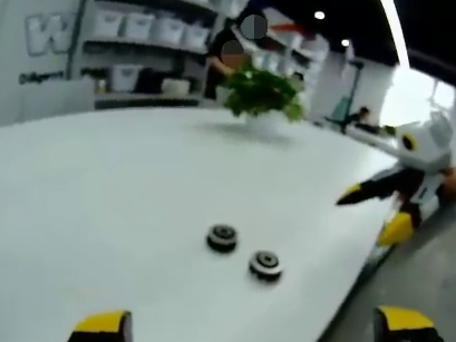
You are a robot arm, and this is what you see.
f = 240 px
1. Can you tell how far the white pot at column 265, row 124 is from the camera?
938mm
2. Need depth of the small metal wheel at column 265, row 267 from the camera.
276mm
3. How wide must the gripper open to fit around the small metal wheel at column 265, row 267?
41mm
